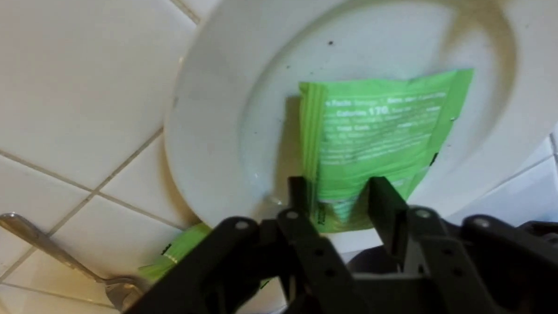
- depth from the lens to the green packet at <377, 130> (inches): 6.0
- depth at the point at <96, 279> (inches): 9.4
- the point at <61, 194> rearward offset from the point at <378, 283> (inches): 3.5
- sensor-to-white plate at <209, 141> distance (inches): 6.1
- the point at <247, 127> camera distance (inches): 6.3
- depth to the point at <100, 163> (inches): 6.8
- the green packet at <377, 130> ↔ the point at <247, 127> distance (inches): 2.3
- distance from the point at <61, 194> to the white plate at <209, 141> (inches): 3.7
